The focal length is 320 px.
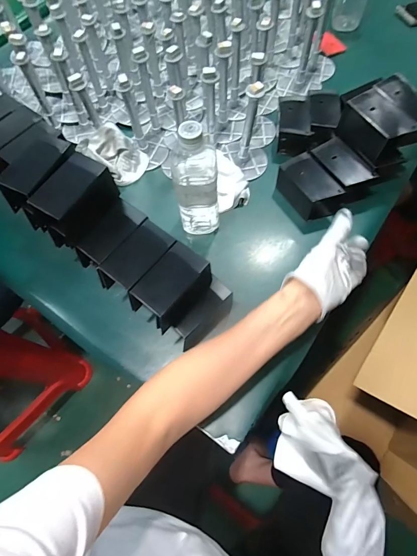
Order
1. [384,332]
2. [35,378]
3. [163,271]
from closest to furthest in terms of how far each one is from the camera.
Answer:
1. [163,271]
2. [384,332]
3. [35,378]

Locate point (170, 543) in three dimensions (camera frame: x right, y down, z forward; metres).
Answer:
(-0.049, 0.336, 0.405)

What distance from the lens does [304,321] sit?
15.37 inches

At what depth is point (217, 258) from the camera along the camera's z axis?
54.1cm

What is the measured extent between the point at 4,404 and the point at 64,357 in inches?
14.27

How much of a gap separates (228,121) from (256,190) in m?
0.177

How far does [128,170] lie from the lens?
611mm

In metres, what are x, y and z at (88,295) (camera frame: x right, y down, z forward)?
(-0.201, 0.030, 0.535)

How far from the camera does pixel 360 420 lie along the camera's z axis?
0.774 metres

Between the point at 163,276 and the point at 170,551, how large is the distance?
1.119 feet

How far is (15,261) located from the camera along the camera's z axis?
567 mm

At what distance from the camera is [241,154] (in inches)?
23.23

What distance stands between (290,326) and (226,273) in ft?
0.565

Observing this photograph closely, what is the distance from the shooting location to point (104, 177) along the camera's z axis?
0.418 metres

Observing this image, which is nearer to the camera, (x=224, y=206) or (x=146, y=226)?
(x=146, y=226)

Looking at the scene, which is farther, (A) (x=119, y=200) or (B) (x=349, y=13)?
(B) (x=349, y=13)

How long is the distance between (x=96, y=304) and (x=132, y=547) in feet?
1.101

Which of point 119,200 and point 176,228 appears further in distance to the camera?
point 176,228

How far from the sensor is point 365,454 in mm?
678

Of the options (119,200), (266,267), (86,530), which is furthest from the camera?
(266,267)

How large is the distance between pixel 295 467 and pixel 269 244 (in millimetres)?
334

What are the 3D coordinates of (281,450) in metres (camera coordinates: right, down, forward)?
(0.082, 0.195, 0.362)

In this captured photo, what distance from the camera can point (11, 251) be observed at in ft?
1.882
